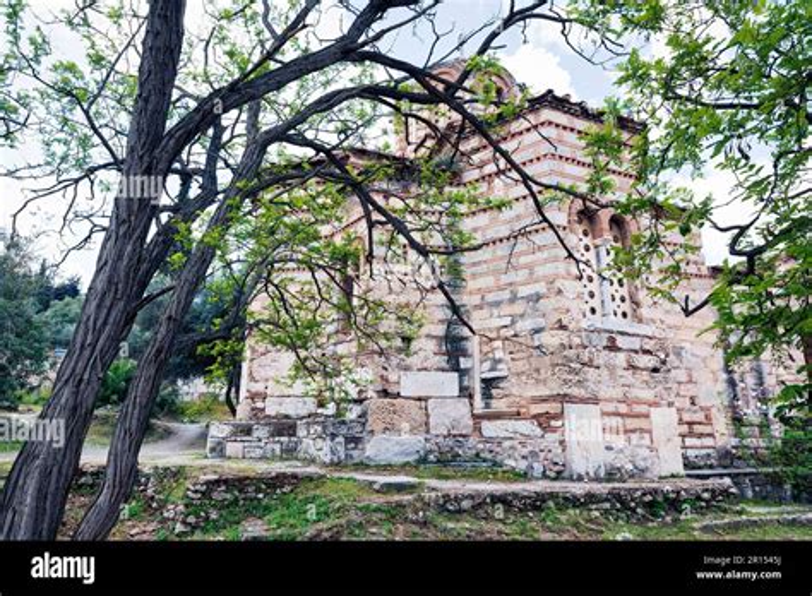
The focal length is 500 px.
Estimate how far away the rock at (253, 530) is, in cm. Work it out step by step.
Edges: (240, 531), (271, 531)
True span ~ 32.2 cm
Span in pixels = 271 - 240 = 31 px
Depth = focal length * true span / span in pixels = 500 * 32.2 / 31 = 519.4 cm
